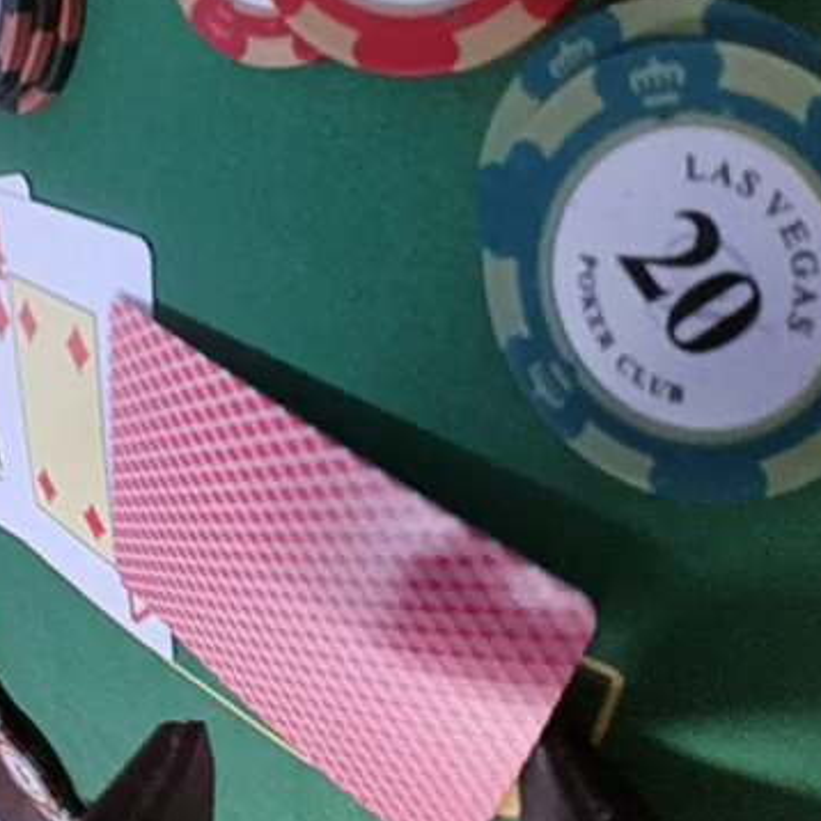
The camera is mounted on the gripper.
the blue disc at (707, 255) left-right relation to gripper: right
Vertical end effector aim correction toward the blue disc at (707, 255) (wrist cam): up
